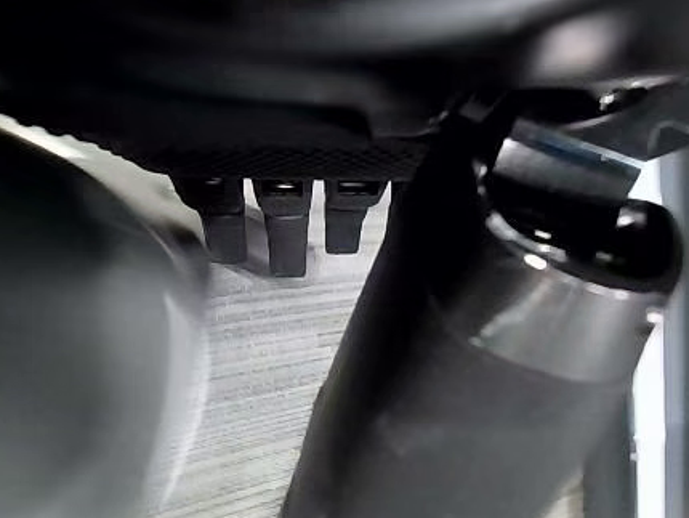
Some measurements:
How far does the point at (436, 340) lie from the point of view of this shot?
About 0.055 m.
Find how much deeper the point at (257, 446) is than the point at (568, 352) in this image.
Looks like 0.597 m.
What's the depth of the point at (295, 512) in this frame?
That's 0.073 m.
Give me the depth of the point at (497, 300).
Roughly 0.050 m from the viewpoint.
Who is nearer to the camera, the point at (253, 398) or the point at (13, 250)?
That's the point at (13, 250).
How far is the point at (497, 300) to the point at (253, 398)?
Just about 0.633 m.
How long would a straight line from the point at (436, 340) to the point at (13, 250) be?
About 0.131 m apart.
